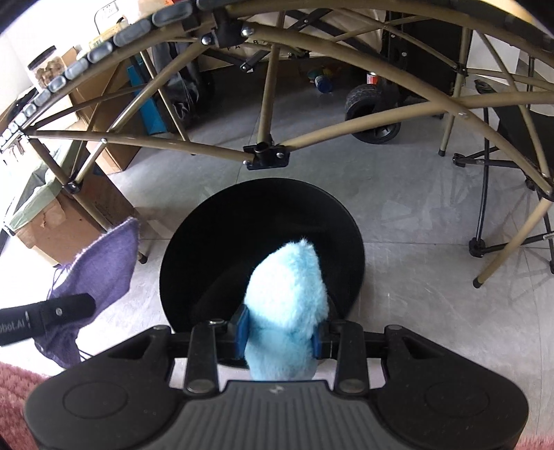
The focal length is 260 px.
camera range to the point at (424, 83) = 15.6 cm
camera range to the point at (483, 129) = 16.8 cm
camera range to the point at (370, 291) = 49.1 cm
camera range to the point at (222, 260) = 38.2 cm
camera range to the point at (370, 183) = 62.7 cm
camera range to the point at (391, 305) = 46.8 cm
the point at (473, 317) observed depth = 41.3 cm
